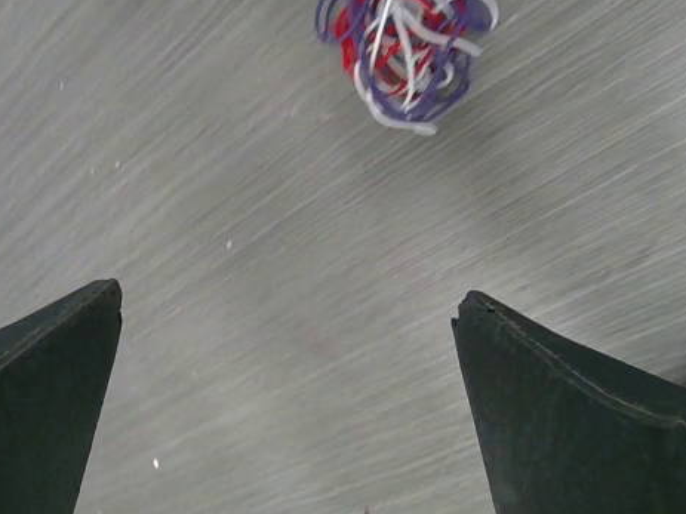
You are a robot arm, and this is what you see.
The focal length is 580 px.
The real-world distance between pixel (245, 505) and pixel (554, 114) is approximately 29.5 cm.
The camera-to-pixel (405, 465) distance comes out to 32.8 cm.
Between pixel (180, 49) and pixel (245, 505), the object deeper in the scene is pixel (245, 505).
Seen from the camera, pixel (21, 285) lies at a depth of 40.2 cm.
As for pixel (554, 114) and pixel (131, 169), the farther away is pixel (131, 169).
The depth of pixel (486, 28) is 24.1 cm.
